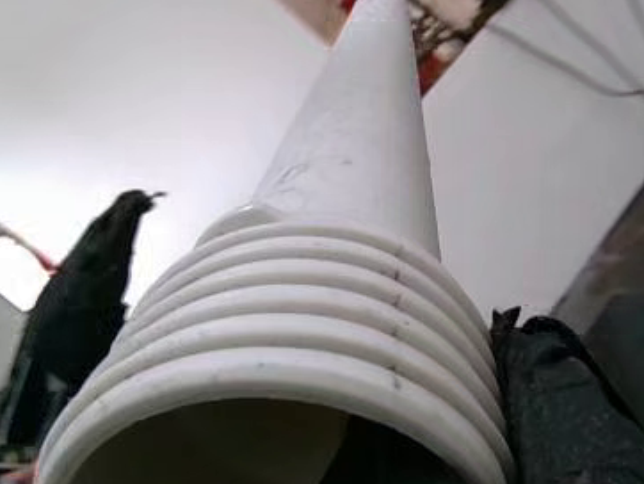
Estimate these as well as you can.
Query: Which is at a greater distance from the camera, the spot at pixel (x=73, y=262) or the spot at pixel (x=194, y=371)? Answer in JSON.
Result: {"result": "spot at pixel (x=73, y=262)"}
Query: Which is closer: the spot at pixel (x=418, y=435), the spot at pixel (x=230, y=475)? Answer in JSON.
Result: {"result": "spot at pixel (x=418, y=435)"}
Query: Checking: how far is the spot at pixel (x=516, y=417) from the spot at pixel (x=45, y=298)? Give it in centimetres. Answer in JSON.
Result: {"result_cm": 14.5}
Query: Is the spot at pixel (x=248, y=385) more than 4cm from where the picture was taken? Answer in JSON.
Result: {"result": true}
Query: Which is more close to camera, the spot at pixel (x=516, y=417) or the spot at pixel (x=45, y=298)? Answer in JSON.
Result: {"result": "spot at pixel (x=516, y=417)"}
